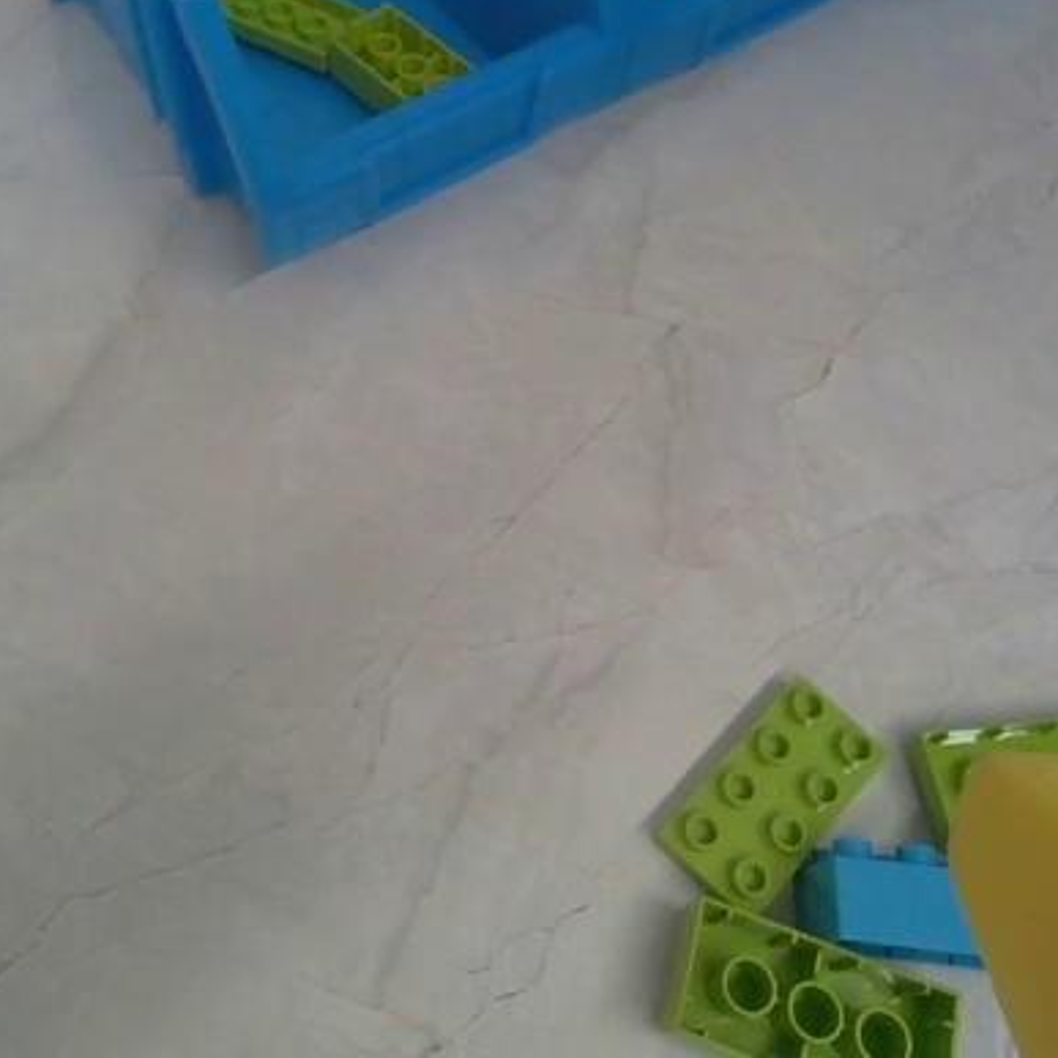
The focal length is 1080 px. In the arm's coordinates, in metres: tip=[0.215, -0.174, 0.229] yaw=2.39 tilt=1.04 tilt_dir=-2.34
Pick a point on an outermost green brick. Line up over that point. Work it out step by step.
Outermost green brick: pixel (775, 791)
Spot straight below the gripper: (390, 1011)
Gap right in the picture ≈ 0.104 m
Gap up in the picture ≈ 0.050 m
Picture right, in the arm's axes = (cos(yaw), sin(yaw)) = (cos(2.39), sin(2.39)) = (-0.731, 0.683)
Picture up, in the arm's axes = (-sin(yaw), cos(yaw)) = (-0.683, -0.731)
Move = gap right × picture right + gap up × picture up = 0.104 × (-0.731, 0.683) + 0.050 × (-0.683, -0.731) = (-0.110, 0.034) m
Target = tip + move = (0.215, -0.174) + (-0.110, 0.034) = (0.105, -0.140) m
Distance to move = √((-0.110)² + 0.034²) = 0.115 m
Lined up already (within 0.02 m)? 0.115 ≥ 0.02, so no
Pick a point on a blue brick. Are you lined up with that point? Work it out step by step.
Blue brick: pixel (884, 898)
Spot straight below the gripper: (390, 1011)
Gap right in the picture ≈ 0.118 m
Gap up in the picture ≈ 0.020 m
Picture right, in the arm's axes = (cos(yaw), sin(yaw)) = (cos(2.39), sin(2.39)) = (-0.731, 0.683)
Picture up, in the arm's axes = (-sin(yaw), cos(yaw)) = (-0.683, -0.731)
Move = gap right × picture right + gap up × picture up = 0.118 × (-0.731, 0.683) + 0.020 × (-0.683, -0.731) = (-0.100, 0.066) m
Target = tip + move = (0.215, -0.174) + (-0.100, 0.066) = (0.115, -0.108) m
Distance to move = √((-0.100)² + 0.066²) = 0.120 m
Lined up (within 0.02 m)? 0.120 ≥ 0.02, so no
